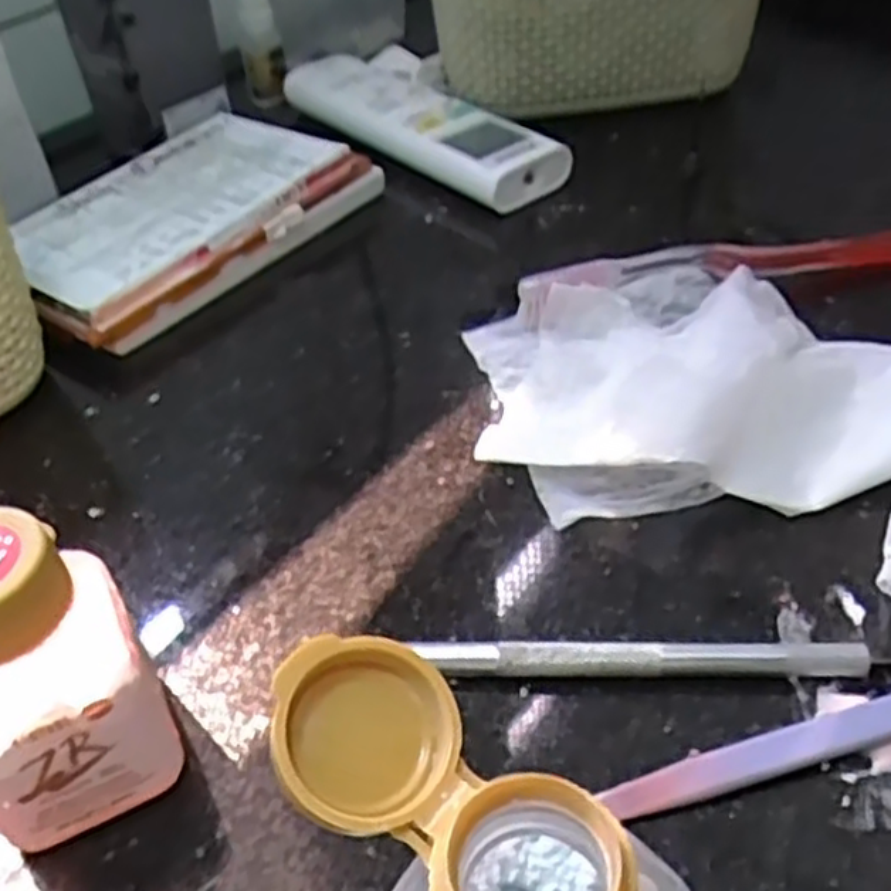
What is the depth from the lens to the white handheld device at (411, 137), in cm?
45.5
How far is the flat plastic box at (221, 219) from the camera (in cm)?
39.5
